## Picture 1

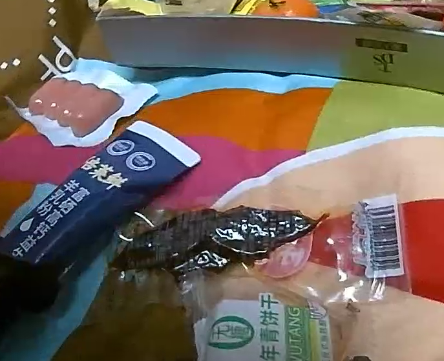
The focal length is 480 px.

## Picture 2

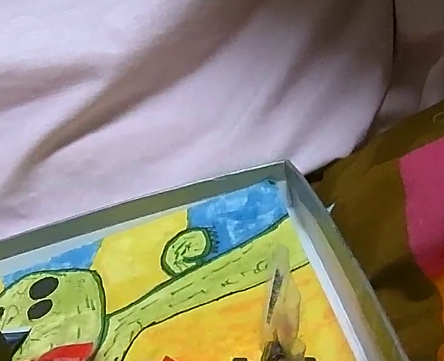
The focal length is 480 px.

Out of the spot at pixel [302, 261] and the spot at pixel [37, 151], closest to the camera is the spot at pixel [302, 261].
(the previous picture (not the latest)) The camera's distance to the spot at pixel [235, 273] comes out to 7.4 in.
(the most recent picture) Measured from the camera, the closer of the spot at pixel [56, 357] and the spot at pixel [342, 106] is the spot at pixel [56, 357].
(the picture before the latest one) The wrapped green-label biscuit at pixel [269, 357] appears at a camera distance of 5.3 in.
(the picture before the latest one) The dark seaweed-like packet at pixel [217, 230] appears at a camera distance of 7.7 in.
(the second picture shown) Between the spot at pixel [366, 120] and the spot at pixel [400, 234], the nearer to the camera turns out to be the spot at pixel [400, 234].
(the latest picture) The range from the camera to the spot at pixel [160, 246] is 12.7 in.
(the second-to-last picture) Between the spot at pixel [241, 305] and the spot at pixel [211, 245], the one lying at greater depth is the spot at pixel [211, 245].
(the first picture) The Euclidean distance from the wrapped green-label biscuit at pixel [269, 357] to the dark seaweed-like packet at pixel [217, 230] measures 2.8 in.
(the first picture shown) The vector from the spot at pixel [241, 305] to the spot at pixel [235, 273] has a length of 1.9 in.
